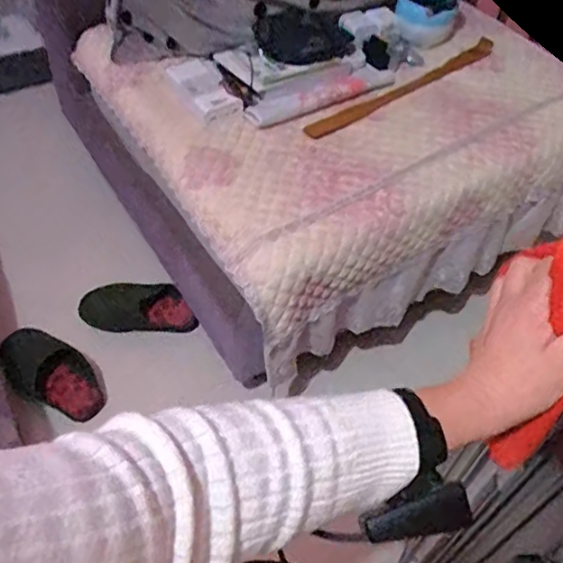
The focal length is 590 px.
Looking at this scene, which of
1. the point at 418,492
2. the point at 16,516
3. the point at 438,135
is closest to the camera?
the point at 16,516

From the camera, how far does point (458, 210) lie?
100.1 cm

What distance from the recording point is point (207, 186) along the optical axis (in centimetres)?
93.6

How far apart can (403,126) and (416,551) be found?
2.279ft

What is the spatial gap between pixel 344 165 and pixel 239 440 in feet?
2.381

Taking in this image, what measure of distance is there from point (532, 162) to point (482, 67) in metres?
0.251

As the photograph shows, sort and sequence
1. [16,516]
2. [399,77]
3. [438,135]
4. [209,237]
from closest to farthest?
[16,516]
[209,237]
[438,135]
[399,77]

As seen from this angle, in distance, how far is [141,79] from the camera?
1148mm

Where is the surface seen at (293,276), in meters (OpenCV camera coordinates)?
(0.017, -0.007, 0.849)

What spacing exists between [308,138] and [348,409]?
735 mm

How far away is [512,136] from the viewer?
105.5 cm

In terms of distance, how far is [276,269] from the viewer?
33.18 inches

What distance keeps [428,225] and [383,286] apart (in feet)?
0.421

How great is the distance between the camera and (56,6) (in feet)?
5.224

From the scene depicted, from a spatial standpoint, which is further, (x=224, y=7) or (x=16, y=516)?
(x=224, y=7)

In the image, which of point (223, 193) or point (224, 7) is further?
point (224, 7)

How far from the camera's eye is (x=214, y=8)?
1.080 m

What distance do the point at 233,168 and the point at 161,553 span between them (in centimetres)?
75.8

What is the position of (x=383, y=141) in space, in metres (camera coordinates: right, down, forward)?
(0.178, -0.244, 1.031)

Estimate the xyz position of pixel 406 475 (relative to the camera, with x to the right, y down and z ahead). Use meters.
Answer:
(0.077, 0.119, 0.363)

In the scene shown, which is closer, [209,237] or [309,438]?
[309,438]

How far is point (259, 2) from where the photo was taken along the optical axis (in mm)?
1087

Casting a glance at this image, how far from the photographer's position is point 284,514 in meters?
0.323
